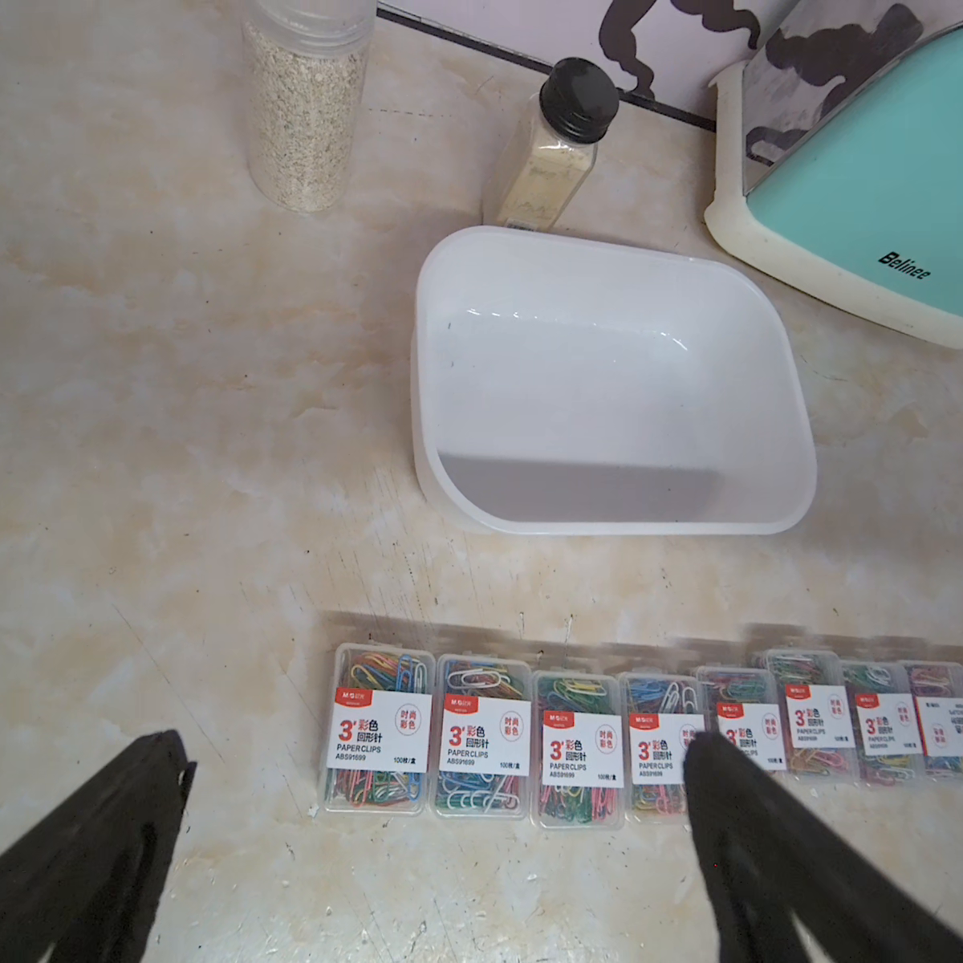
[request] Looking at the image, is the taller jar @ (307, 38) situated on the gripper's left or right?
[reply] left
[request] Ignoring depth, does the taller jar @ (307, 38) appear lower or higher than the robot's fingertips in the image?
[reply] higher
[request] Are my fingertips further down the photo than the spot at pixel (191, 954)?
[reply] no
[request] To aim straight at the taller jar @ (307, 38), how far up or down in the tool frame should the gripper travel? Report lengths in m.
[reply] up: 0.14
